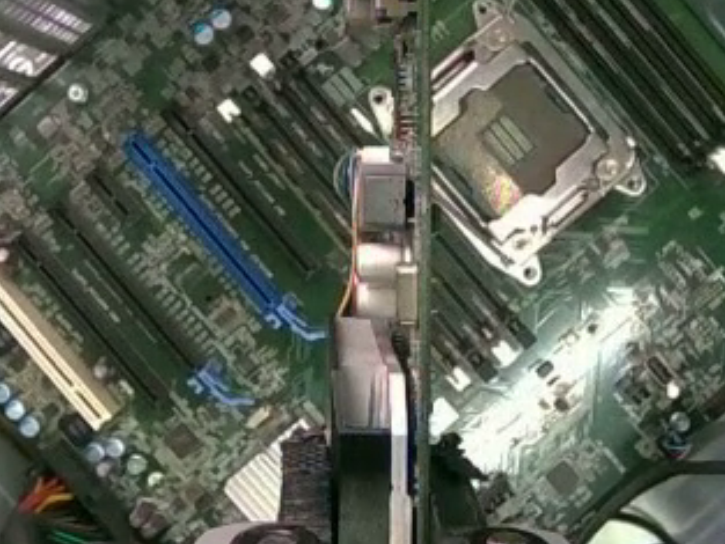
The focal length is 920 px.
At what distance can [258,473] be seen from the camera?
37.7cm

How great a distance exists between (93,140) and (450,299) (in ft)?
0.525

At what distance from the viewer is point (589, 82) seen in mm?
368

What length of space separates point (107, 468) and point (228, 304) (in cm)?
8.2

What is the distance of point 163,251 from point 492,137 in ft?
0.466

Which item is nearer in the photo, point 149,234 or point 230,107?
point 230,107

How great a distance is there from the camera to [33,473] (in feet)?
1.174

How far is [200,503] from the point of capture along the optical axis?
1.257ft

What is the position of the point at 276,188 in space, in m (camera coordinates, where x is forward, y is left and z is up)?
(0.370, 0.035, 0.034)

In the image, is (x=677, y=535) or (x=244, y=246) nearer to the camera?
(x=244, y=246)

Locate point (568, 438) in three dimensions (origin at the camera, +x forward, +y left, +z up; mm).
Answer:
(384, -84, -68)

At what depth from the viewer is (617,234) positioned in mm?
375

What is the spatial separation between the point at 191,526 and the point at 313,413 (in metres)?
0.070

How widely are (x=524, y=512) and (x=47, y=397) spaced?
0.665 feet

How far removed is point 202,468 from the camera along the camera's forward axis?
38.3cm

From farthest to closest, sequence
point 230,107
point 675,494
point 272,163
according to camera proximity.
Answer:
point 675,494
point 272,163
point 230,107

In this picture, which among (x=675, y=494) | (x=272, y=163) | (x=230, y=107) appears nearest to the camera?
(x=230, y=107)

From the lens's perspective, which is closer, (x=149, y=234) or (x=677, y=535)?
(x=149, y=234)

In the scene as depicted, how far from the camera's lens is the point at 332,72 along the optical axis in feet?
1.201

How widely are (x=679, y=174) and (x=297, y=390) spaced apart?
7.04 inches

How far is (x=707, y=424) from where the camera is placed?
1.263 ft

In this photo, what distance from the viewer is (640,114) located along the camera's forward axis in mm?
368

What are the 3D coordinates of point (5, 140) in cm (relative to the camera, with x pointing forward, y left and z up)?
(36.9, 14.8, 5.5)
